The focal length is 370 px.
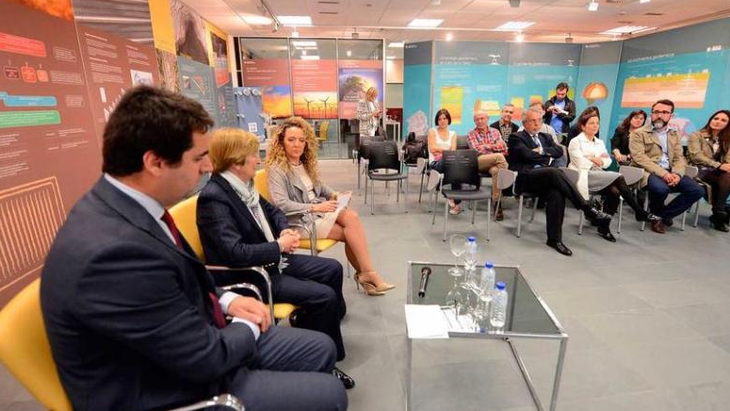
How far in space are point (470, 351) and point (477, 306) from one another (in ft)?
1.66

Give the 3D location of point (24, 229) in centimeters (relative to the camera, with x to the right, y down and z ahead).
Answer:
(-231, 16, 260)

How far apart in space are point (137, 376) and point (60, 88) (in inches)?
117

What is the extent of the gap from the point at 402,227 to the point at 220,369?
3.26 metres

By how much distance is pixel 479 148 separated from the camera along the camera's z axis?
466 cm

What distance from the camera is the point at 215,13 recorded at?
685 cm

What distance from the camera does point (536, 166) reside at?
4039 mm

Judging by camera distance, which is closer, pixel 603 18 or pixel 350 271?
pixel 350 271

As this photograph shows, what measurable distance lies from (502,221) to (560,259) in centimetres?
112

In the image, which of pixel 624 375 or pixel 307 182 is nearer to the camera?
pixel 624 375

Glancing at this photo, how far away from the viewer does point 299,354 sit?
1.38m

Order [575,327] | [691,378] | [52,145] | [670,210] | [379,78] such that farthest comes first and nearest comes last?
[379,78] > [670,210] > [52,145] > [575,327] > [691,378]

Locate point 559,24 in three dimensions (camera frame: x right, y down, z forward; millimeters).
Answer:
(4205, -3900, 7844)

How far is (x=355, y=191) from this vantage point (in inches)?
226

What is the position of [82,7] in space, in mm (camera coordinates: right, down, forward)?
(-2459, -1730, 3278)

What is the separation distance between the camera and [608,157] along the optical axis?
393cm

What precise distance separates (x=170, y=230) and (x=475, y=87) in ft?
23.0

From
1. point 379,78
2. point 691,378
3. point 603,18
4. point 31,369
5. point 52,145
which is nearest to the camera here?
point 31,369

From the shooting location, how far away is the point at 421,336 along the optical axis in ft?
5.07

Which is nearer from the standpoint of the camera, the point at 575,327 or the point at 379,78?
the point at 575,327

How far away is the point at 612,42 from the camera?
650 centimetres

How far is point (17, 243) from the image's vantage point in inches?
99.9

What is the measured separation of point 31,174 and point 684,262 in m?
5.21
